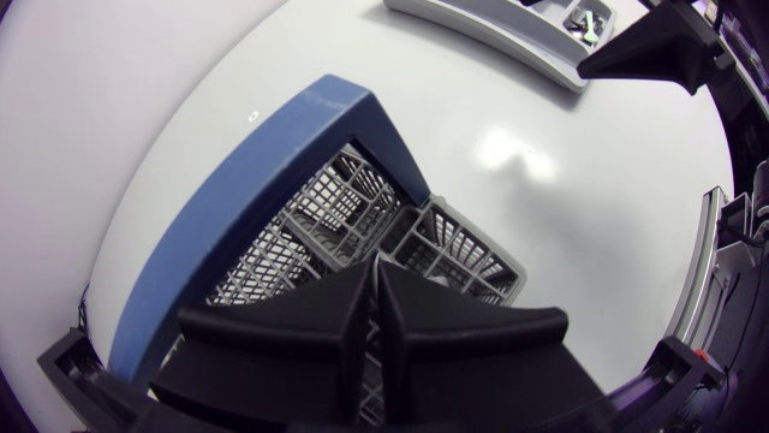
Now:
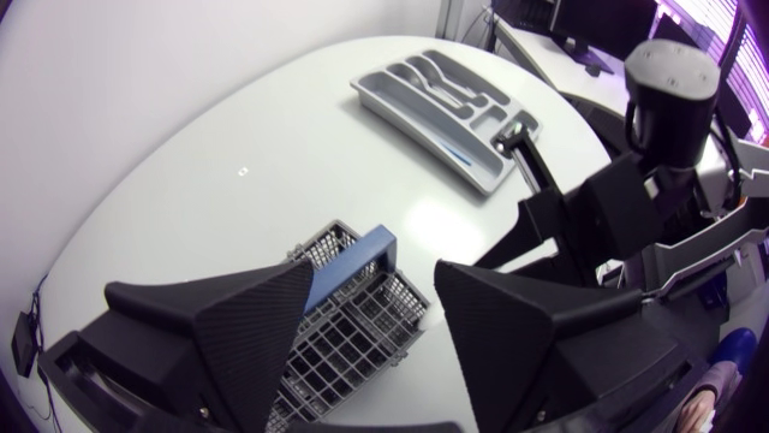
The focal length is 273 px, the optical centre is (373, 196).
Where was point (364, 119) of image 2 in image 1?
[396, 23]
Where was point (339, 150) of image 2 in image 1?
[368, 62]
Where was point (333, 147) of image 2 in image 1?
[360, 60]
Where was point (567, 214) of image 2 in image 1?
moved
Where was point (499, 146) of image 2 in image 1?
[575, 33]
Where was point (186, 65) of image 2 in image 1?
[180, 27]
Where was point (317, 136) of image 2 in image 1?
[339, 53]
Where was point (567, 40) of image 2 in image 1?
out of view
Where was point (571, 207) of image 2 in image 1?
moved
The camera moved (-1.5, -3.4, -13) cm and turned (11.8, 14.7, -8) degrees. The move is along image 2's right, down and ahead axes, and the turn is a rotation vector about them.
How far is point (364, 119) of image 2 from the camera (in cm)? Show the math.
Same point in image 1: (396, 23)
Lens distortion: too large to triangulate
Depth by eye ~ 55.3 cm
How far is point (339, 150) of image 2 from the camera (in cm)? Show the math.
Same point in image 1: (368, 62)
Lens distortion: too large to triangulate
Depth by eye ~ 50.4 cm
